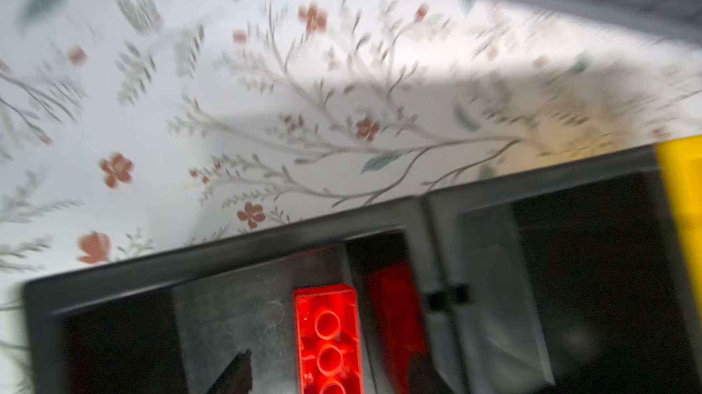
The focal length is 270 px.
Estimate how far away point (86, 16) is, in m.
0.151
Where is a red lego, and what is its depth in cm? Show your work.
Pixel: (330, 362)
Endpoints: (298, 364), (361, 359)
Size in pixels = √((361 − 298)² + (364 − 359)²) = 63 px
Real size ≈ 3.1 cm
Depth = focal length × real size / size in pixels = 270 × 3.1 / 63 = 13.3 cm
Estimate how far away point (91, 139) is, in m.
0.146
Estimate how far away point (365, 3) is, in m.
0.187
